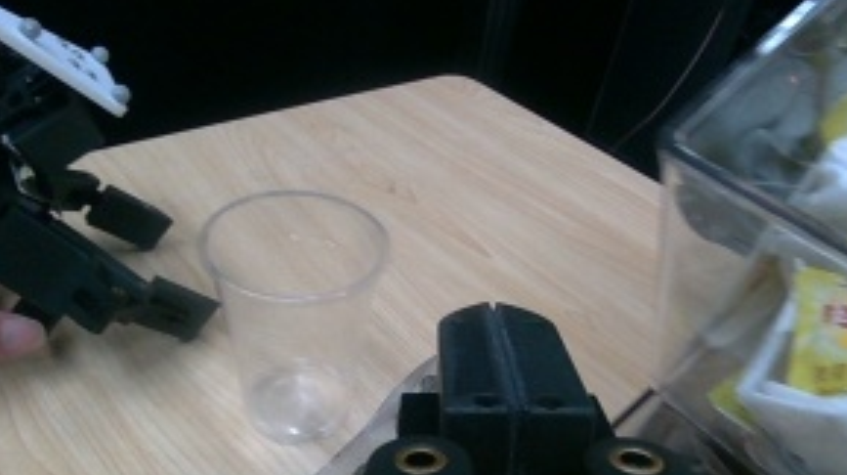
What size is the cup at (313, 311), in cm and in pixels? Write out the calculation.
Physical size ~ 10.3 cm
Edge pixels: (278, 190), (345, 418)
Apparent size = sqrt((345 - 278)**2 + (418 - 190)**2) = 238 px
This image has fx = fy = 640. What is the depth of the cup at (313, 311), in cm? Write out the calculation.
Depth = focal length * physical size / apparent size = 640 * 10.3 / 238 = 27.7 cm
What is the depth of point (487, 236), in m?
0.426
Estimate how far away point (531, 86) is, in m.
1.608
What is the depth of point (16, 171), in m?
0.252
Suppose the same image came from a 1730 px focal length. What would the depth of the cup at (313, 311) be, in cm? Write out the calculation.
Depth = focal length * physical size / apparent size = 1730 * 10.3 / 238 = 74.9 cm
